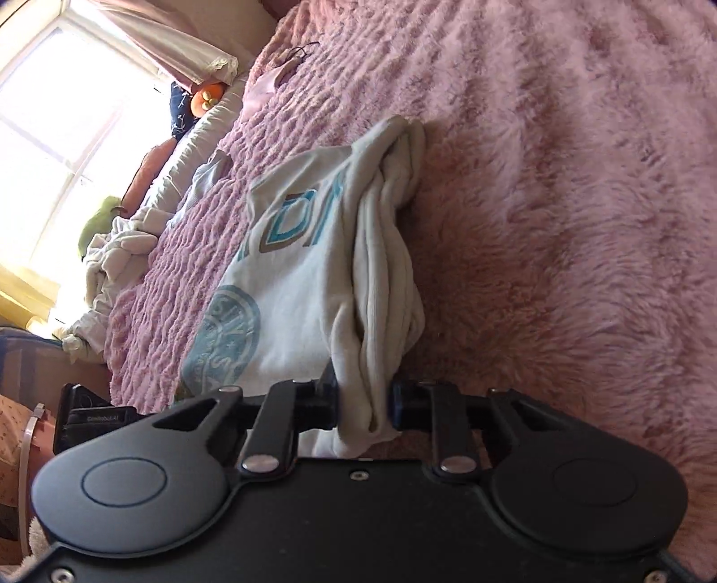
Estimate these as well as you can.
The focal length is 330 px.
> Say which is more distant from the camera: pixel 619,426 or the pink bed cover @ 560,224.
pink bed cover @ 560,224
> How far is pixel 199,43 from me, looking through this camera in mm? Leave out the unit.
1105
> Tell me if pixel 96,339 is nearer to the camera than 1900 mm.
Yes
